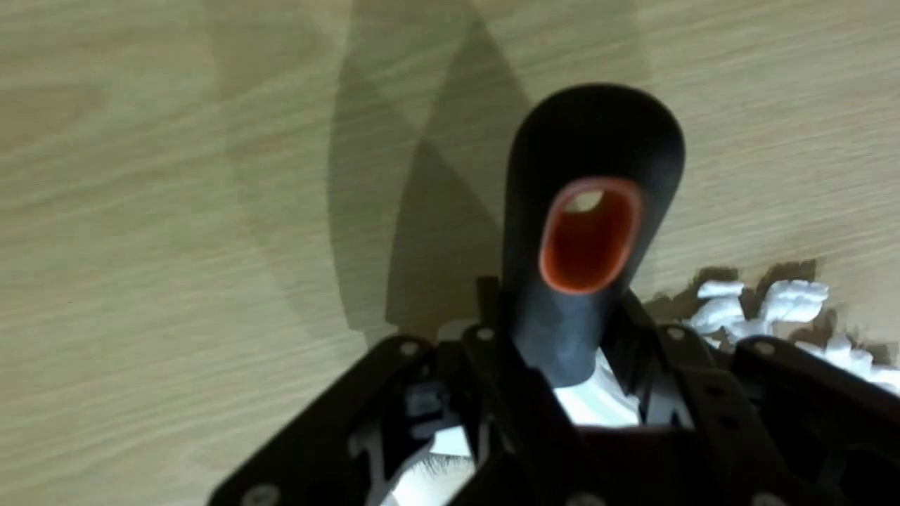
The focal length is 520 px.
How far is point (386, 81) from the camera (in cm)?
24.9
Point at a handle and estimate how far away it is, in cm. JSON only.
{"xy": [598, 143], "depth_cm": 9.9}
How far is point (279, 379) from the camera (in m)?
0.31
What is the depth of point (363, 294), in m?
0.29
